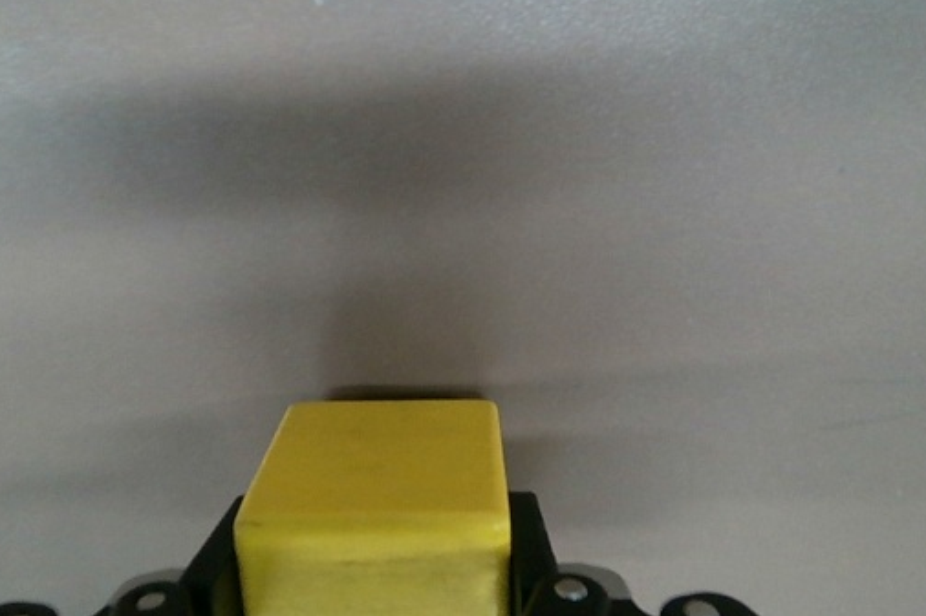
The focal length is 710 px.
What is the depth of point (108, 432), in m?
0.187
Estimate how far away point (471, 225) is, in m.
0.164
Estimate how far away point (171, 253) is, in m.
0.171
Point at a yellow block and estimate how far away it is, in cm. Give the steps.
Location: (372, 532)
Edges: (236, 552), (509, 552)
Apparent span = 509 - 236 = 273 px
Physical span ~ 4.8 cm
Depth = focal length * physical span / apparent span = 710 * 4.8 / 273 = 12.5 cm
